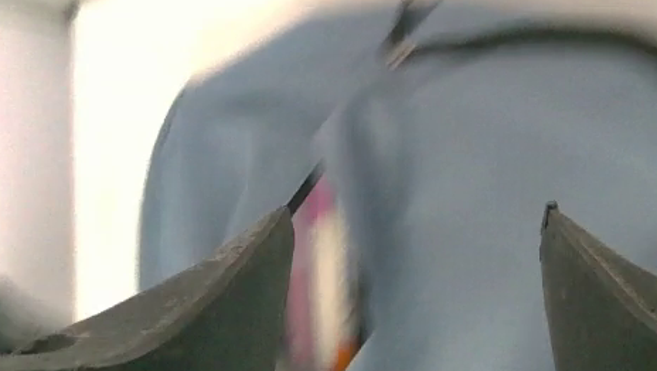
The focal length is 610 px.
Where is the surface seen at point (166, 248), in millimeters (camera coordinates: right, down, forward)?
(-110, 43, 448)

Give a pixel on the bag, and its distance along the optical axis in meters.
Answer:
(469, 197), 0.315 meters

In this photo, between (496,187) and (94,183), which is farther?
(94,183)

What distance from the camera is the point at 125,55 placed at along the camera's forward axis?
637 millimetres

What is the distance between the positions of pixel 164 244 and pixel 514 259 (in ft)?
0.831

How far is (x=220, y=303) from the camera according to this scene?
98 millimetres

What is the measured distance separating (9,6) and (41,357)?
0.771 m

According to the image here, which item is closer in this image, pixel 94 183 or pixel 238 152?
pixel 238 152

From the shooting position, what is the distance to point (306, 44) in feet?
1.389

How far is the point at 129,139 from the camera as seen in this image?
0.626 m

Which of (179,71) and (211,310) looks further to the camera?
(179,71)

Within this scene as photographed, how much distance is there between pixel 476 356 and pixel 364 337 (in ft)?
0.206

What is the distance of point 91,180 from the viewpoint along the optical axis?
66.6cm

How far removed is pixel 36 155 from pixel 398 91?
555 millimetres

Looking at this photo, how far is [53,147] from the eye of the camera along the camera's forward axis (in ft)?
2.514

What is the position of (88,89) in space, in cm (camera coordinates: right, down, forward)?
(-24.7, -10.1, 67.9)

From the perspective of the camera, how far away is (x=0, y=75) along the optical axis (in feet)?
2.432

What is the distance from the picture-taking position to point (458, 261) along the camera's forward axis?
0.317m
